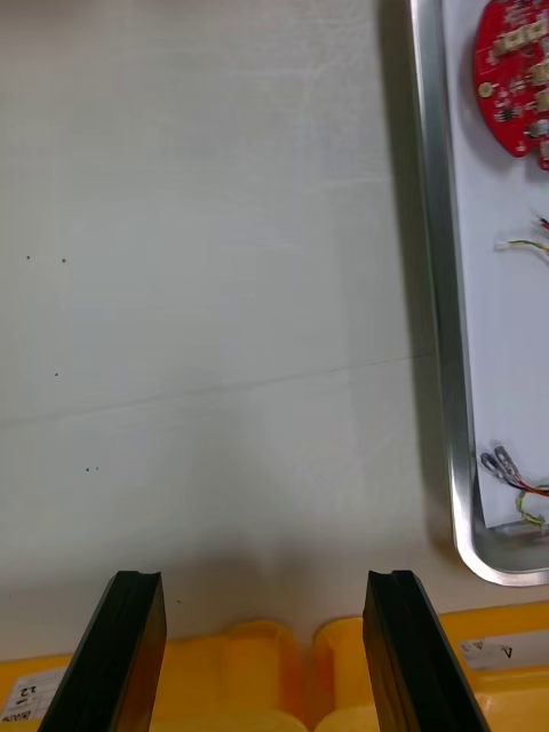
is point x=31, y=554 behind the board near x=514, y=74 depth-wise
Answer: Yep.
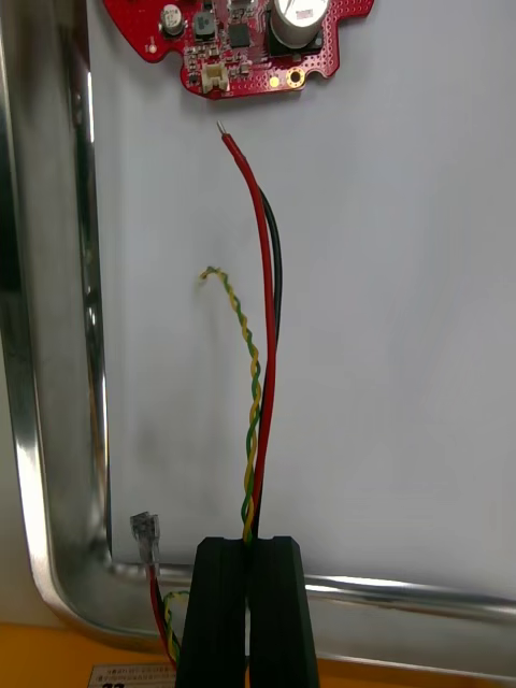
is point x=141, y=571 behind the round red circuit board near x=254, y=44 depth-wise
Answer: Yep.
